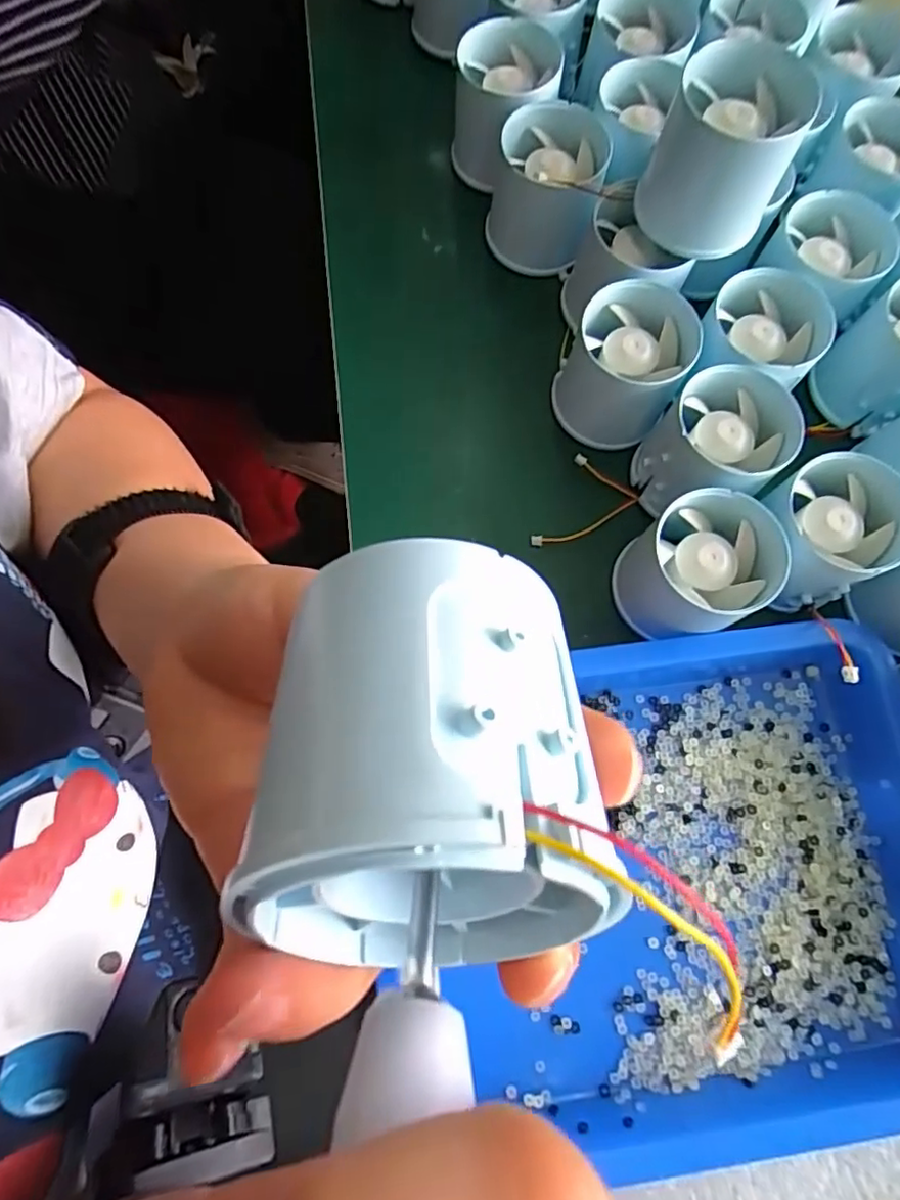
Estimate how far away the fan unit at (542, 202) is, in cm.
31.2
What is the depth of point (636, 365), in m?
0.26
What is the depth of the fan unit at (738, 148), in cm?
26.0
